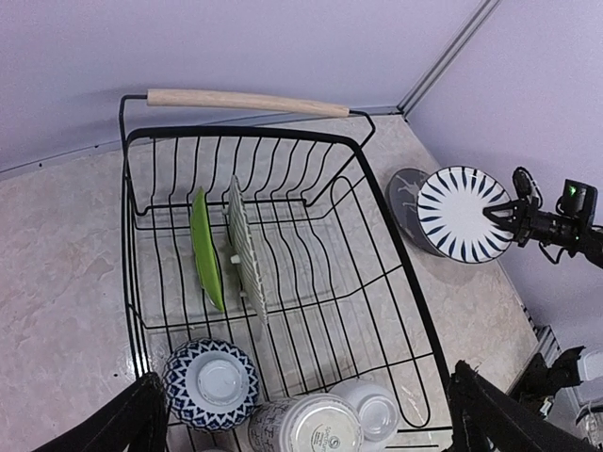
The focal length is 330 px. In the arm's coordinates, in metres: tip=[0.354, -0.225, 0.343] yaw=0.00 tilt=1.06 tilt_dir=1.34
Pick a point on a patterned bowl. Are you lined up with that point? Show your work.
Patterned bowl: at (212, 381)
Spot straight below the gripper: (210, 404)
Offset right in the image ≈ 0.001 m
Offset up in the image ≈ 0.023 m
Image right, in the arm's axes = (cos(yaw), sin(yaw)) = (cos(0.00), sin(0.00)) = (1.000, 0.000)
Image up, in the arm's axes = (-sin(yaw), cos(yaw)) = (0.000, 1.000)
Move = offset right × image right + offset up × image up = 0.001 × (1.000, 0.000) + 0.023 × (0.000, 1.000) = (0.001, 0.023) m
New position = tip + move = (0.354, -0.225) + (0.001, 0.023) = (0.355, -0.202) m
Length of the move = √(0.001² + 0.023²) = 0.023 m
Lined up (within 0.02 m)? 0.023 ≥ 0.02, so no
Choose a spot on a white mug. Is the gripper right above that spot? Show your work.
White mug: at (306, 428)
Spot straight below the gripper: (210, 404)
Offset right in the image ≈ 0.078 m
Offset up in the image ≈ -0.022 m
Image right, in the arm's axes = (cos(yaw), sin(yaw)) = (cos(0.00), sin(0.00)) = (1.000, 0.000)
Image up, in the arm's axes = (-sin(yaw), cos(yaw)) = (0.000, 1.000)
Move = offset right × image right + offset up × image up = 0.078 × (1.000, 0.000) + (-0.022) × (0.000, 1.000) = (0.078, -0.022) m
New position = tip + move = (0.354, -0.225) + (0.078, -0.022) = (0.432, -0.247) m
Length of the move = √(0.078² + (-0.022)²) = 0.081 m
Lined up (within 0.02 m)? 0.081 ≥ 0.02, so no
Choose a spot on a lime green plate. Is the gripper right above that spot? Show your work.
Lime green plate: at (205, 247)
Spot straight below the gripper: (210, 404)
Offset right in the image ≈ -0.023 m
Offset up in the image ≈ 0.147 m
Image right, in the arm's axes = (cos(yaw), sin(yaw)) = (cos(0.00), sin(0.00)) = (1.000, 0.000)
Image up, in the arm's axes = (-sin(yaw), cos(yaw)) = (0.000, 1.000)
Move = offset right × image right + offset up × image up = -0.023 × (1.000, 0.000) + 0.147 × (0.000, 1.000) = (-0.023, 0.147) m
New position = tip + move = (0.354, -0.225) + (-0.023, 0.147) = (0.331, -0.078) m
Length of the move = √((-0.023)² + 0.147²) = 0.149 m
Lined up (within 0.02 m)? 0.149 ≥ 0.02, so no
